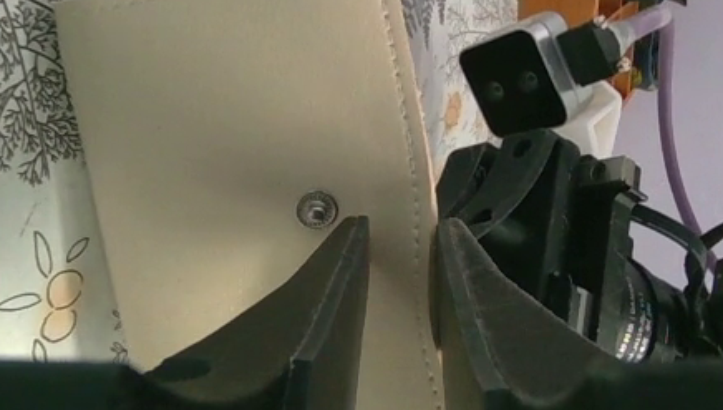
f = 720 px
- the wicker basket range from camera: Not in view
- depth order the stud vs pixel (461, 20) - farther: Pixel (461, 20)
